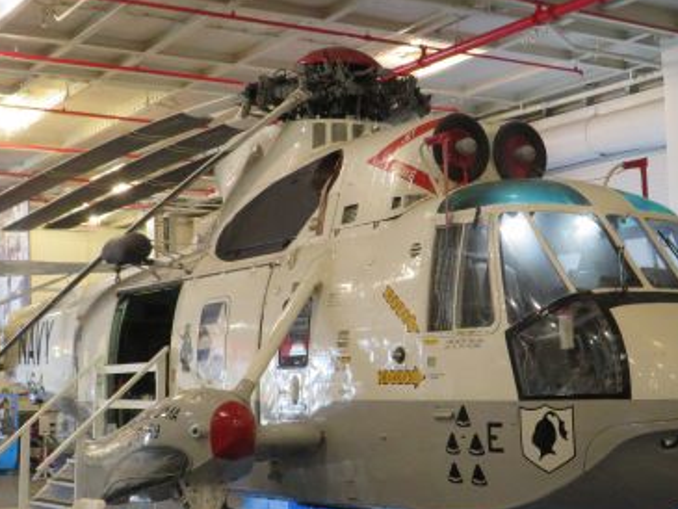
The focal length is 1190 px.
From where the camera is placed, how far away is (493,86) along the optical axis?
49.4 ft

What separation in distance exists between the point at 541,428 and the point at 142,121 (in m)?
10.6

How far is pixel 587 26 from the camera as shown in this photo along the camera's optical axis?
41.1 ft

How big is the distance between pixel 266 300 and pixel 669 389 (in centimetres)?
318

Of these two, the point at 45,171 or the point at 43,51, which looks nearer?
the point at 45,171

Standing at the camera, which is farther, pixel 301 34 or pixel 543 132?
pixel 543 132

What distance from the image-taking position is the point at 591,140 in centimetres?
1427

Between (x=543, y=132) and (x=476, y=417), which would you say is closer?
(x=476, y=417)

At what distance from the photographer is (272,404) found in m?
8.32

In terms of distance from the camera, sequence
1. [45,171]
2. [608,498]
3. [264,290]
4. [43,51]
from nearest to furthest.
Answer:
[608,498] < [264,290] < [45,171] < [43,51]

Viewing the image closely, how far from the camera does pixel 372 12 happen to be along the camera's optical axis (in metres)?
12.2

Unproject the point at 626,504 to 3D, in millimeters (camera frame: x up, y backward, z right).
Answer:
(-1430, -6749, 1649)

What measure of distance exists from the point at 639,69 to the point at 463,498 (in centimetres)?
872

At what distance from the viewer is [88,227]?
22143 millimetres

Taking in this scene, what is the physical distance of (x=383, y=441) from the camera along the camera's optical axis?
289 inches

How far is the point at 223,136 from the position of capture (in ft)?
35.2

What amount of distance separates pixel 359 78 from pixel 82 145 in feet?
29.1

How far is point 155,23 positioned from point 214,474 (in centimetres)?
624

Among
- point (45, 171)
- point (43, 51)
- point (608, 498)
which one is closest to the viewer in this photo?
point (608, 498)

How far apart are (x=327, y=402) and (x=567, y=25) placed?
617cm

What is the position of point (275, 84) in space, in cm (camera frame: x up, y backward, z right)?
(141, -993, -52)

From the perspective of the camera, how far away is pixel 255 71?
14110 mm

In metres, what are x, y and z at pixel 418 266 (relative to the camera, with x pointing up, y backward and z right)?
(-0.07, -7.30, 0.49)
